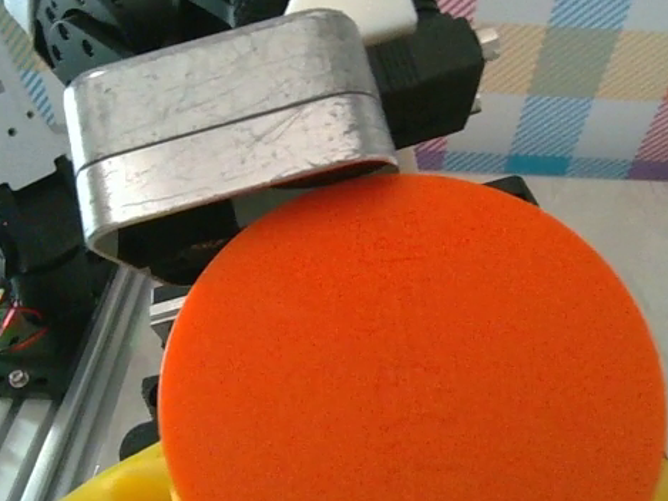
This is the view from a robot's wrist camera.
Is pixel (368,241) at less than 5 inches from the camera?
yep

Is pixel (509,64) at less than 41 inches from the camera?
yep

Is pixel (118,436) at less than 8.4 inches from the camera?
nope

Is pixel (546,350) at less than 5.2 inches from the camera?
yep

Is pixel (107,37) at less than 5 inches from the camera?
nope

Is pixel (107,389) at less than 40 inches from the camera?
yep

